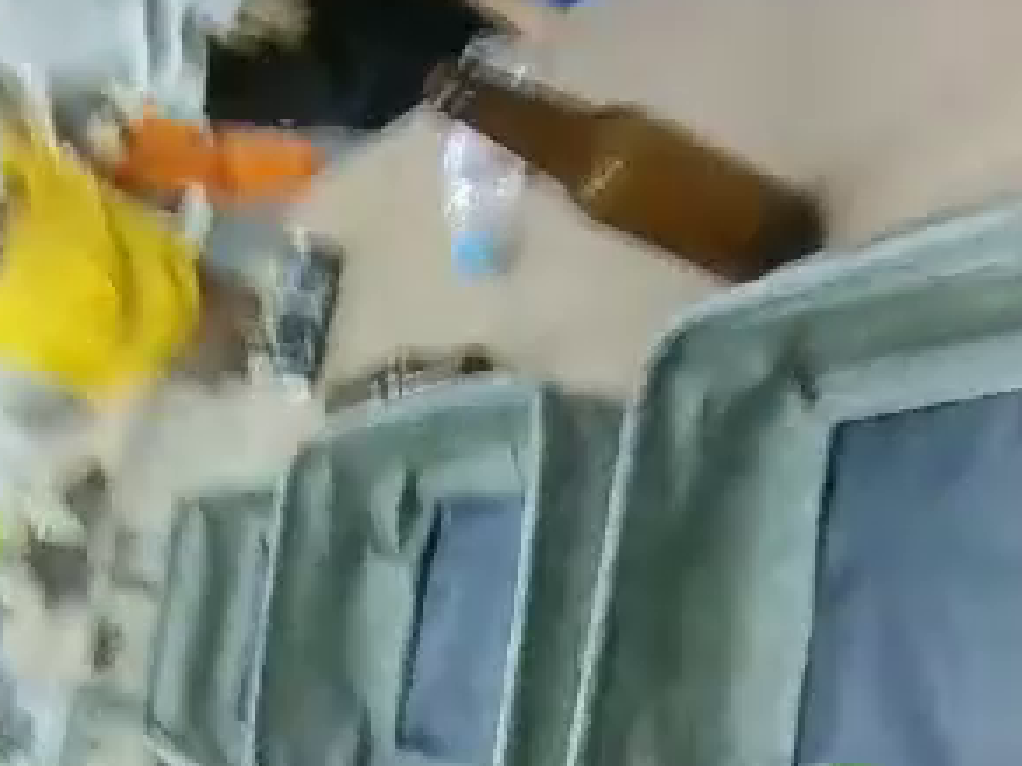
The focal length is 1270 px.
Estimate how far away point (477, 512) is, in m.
0.780
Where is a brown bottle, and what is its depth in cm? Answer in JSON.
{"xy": [638, 173], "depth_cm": 51.5}
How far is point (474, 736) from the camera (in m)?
0.718
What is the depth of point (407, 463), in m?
0.809
